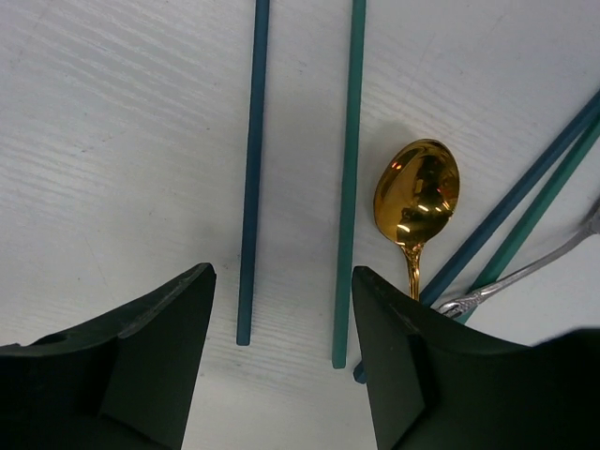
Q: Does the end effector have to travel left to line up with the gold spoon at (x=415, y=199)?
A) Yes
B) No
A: B
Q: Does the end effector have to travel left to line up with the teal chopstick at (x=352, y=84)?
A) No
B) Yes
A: A
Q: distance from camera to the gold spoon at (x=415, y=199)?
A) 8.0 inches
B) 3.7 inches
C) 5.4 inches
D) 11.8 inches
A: C
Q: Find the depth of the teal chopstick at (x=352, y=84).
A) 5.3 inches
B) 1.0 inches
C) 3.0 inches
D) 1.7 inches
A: A
